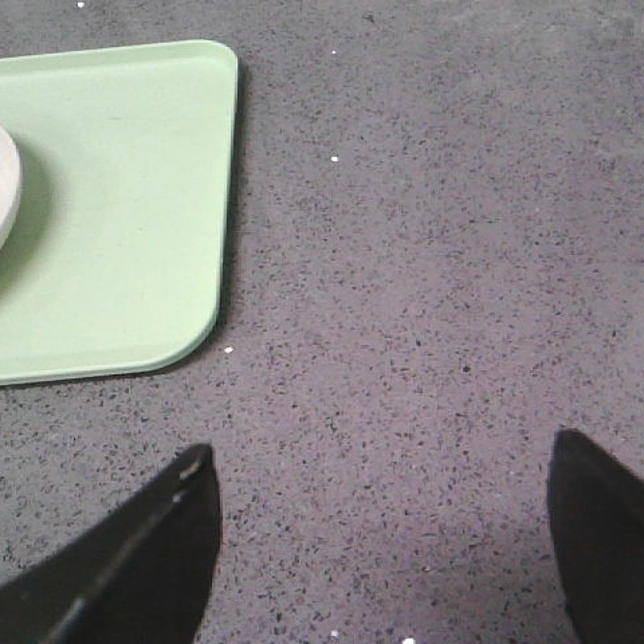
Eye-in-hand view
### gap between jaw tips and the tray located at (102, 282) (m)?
Approx. 0.289m

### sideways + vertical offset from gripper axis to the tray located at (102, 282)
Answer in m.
Left: 0.154m / down: 0.042m

